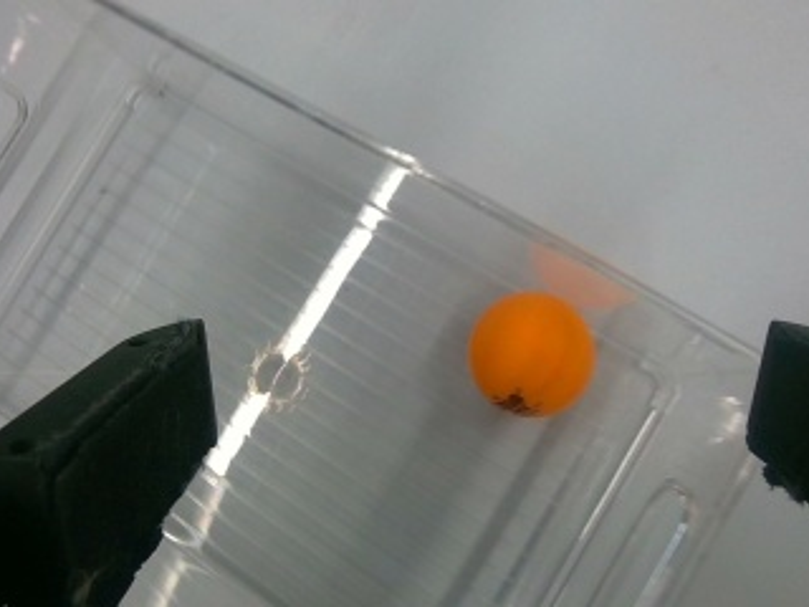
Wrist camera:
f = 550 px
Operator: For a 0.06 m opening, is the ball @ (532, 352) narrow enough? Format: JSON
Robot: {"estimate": true}
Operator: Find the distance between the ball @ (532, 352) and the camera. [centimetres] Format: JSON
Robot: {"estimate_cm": 16.4}
